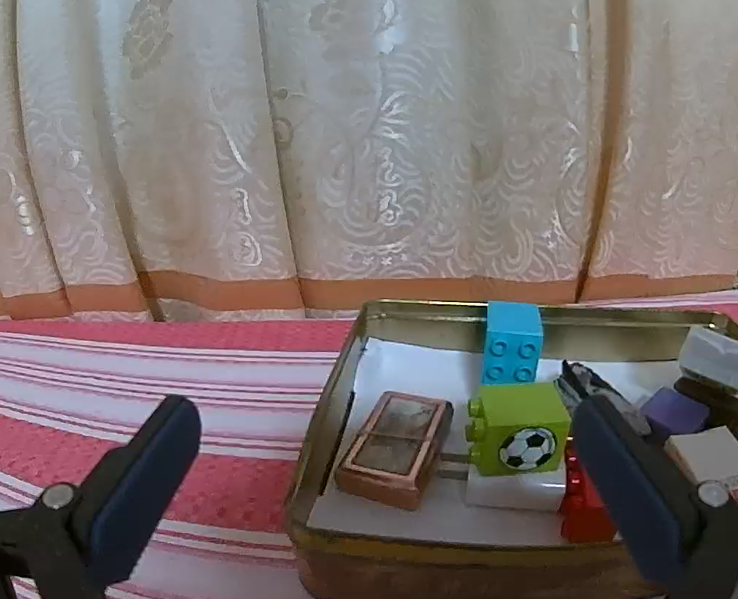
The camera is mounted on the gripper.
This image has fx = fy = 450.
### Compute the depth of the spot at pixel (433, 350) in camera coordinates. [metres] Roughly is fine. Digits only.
0.32

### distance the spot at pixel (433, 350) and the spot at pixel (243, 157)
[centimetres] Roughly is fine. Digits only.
21

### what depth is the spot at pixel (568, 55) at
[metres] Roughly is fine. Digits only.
0.30

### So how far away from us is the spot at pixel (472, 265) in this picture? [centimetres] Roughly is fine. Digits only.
40

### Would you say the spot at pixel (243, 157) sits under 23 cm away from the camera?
no

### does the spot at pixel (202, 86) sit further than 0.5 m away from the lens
no

